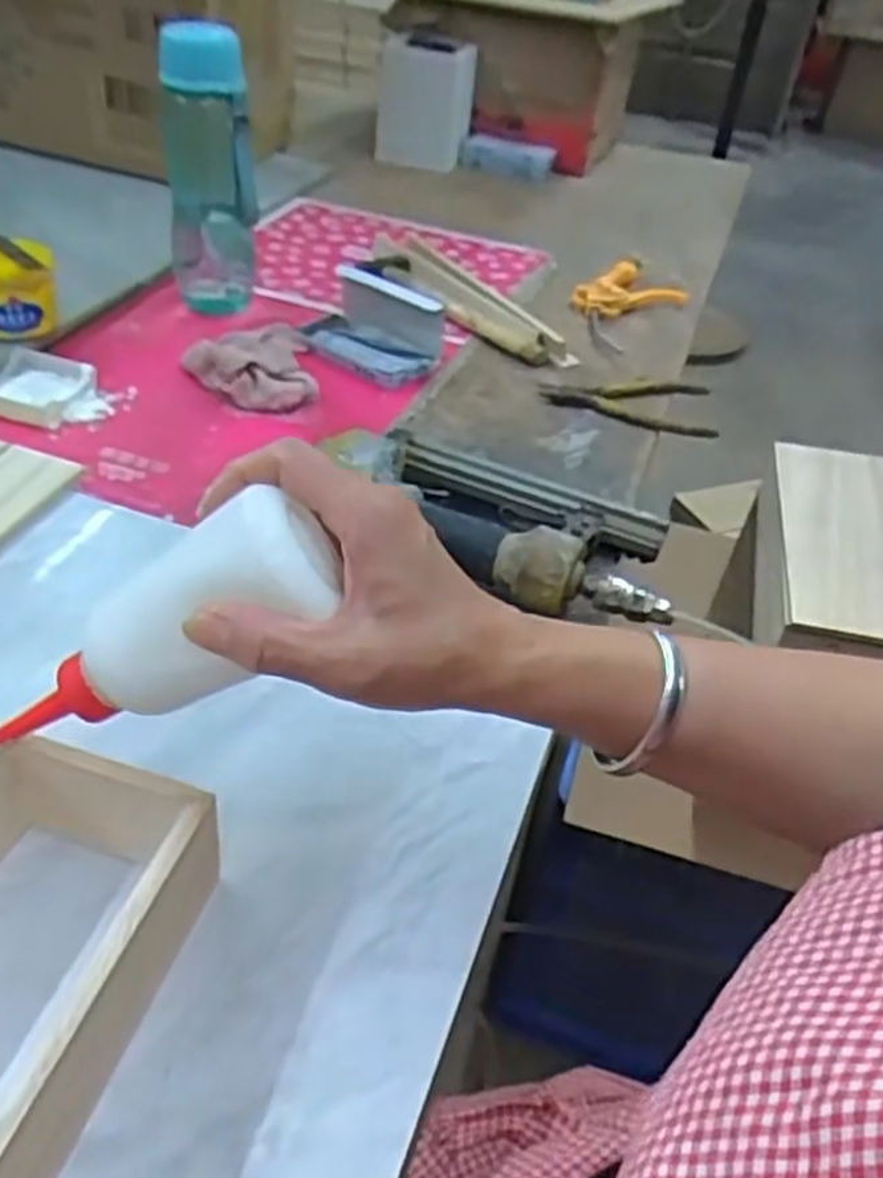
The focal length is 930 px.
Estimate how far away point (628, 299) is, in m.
1.007
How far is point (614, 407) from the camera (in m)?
0.813
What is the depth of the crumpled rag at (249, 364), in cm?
80.8
